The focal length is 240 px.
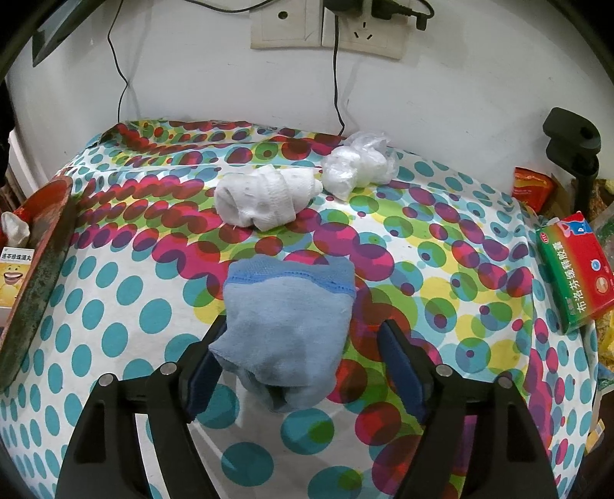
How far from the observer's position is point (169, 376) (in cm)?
6.5

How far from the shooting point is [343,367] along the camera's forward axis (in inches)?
4.32

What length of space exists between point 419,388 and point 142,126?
439mm

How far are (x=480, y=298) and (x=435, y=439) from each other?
0.419 ft

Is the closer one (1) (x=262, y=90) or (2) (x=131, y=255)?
(2) (x=131, y=255)

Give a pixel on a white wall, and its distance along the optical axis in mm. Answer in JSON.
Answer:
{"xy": [460, 96], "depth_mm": 171}

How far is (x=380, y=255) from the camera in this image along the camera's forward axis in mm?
154

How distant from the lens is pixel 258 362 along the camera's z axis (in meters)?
0.075

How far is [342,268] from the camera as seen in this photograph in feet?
0.372

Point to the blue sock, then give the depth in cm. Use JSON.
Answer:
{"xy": [288, 318], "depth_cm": 8.7}

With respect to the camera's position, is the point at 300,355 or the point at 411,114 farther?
the point at 411,114

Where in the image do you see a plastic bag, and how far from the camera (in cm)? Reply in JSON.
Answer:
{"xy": [356, 169], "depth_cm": 17.4}

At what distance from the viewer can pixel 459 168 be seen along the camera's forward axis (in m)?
0.237

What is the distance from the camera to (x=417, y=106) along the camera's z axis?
0.202m

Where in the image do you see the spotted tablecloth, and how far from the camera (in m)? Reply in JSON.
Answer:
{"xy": [114, 314], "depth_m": 0.118}

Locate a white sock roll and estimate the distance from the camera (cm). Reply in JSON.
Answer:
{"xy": [265, 200], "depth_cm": 14.5}

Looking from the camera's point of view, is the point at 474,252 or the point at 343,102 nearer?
the point at 474,252

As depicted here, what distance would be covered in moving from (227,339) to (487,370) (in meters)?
0.144

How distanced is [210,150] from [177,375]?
0.813 feet

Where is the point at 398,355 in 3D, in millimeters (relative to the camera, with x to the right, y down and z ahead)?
(37, 38, 85)

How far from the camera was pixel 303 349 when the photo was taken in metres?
0.081

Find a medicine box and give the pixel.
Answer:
(571, 268)

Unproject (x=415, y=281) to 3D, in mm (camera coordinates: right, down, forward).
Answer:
(71, 14, 141)
